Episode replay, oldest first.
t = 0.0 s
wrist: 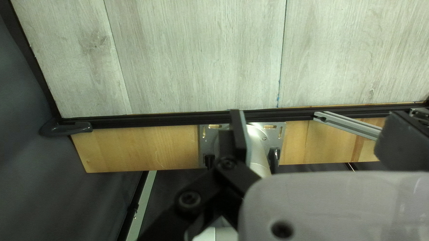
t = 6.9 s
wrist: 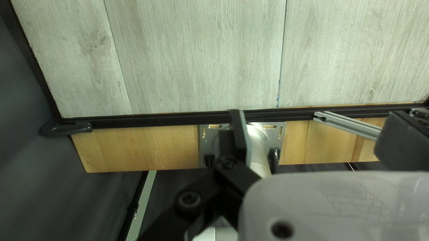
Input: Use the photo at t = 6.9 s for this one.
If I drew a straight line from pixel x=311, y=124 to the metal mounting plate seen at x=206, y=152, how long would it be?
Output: 0.242 metres
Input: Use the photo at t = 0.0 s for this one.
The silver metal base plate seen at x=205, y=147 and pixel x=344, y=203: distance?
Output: 0.487 metres
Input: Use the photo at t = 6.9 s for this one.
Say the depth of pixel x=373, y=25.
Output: 0.421 metres
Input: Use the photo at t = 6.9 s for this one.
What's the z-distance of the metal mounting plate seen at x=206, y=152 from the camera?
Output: 0.561 metres
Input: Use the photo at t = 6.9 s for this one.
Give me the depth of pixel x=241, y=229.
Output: 0.071 metres
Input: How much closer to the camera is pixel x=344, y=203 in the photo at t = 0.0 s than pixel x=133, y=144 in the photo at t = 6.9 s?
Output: 0.489 metres
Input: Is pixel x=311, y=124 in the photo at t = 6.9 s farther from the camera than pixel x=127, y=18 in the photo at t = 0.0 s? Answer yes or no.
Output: yes
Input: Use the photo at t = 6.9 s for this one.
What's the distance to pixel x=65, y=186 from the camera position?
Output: 0.528 metres
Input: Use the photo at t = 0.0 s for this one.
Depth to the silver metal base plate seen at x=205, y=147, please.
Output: 0.554 metres
